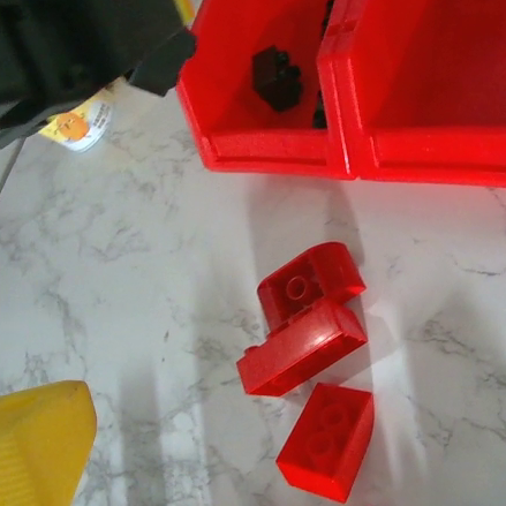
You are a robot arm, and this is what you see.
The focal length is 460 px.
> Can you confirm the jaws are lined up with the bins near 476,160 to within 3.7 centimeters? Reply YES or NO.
NO
